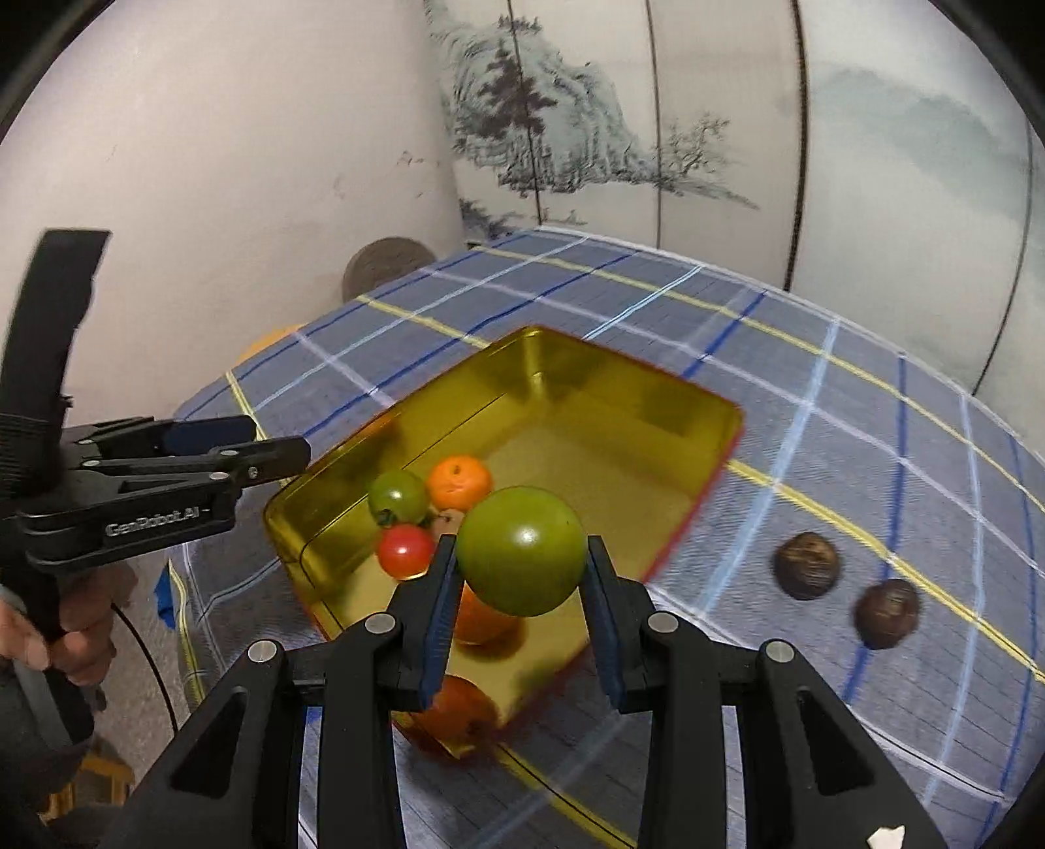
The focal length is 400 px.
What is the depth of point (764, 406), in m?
0.277
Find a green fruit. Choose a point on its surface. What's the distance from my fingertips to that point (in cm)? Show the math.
Where the fingertips would meet: at (521, 554), depth ≈ 12.9 cm
Green fruit: at (520, 541), depth ≈ 9.5 cm
Forward = object depth - fingertip depth = 9.5 - 12.9 = -3.4 cm
Right of the fingertips ≈ 0.0 cm
Down from the fingertips ≈ -1.3 cm
Distance = √(forward² + right² + down²) = √((-3.4)² + 0.0² + (-1.3)²) = 3.6 cm
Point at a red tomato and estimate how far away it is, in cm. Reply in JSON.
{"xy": [404, 552], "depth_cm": 19.3}
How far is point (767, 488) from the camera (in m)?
0.223
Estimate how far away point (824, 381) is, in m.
0.291
